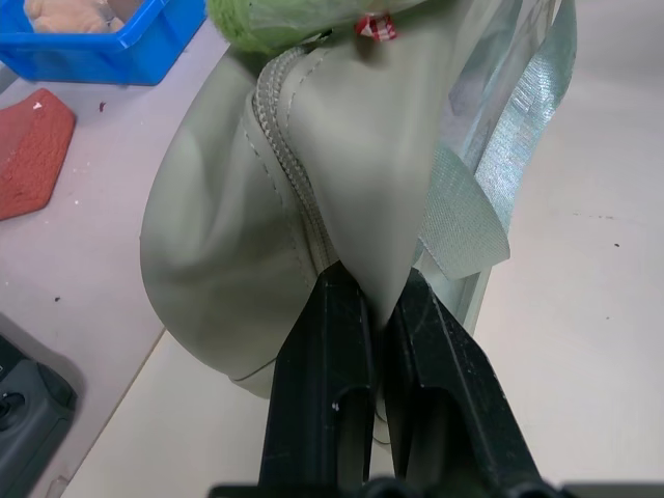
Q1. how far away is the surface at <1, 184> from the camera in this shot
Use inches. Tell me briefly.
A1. 13.2 in, roughly.

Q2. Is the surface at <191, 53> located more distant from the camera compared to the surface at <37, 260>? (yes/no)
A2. Yes.

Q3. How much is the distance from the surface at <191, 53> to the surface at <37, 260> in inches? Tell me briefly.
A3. Somewhere around 9.7 in.

